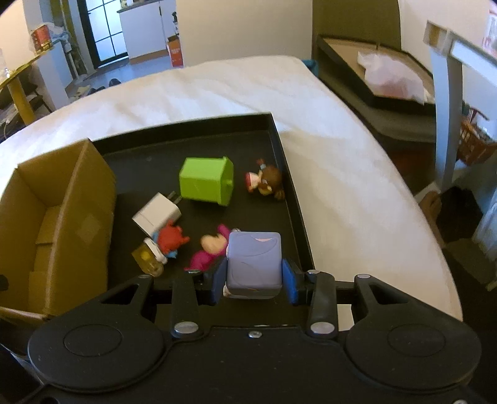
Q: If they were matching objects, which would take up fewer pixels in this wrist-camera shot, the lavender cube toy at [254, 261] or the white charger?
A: the white charger
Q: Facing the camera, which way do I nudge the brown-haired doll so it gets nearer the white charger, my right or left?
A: right
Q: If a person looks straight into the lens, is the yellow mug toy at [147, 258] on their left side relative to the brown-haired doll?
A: no
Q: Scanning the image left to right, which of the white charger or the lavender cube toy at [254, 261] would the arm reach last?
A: the lavender cube toy
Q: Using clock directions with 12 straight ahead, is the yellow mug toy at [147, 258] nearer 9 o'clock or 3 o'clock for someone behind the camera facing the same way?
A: 9 o'clock
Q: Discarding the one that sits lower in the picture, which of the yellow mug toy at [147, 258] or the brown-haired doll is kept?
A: the brown-haired doll
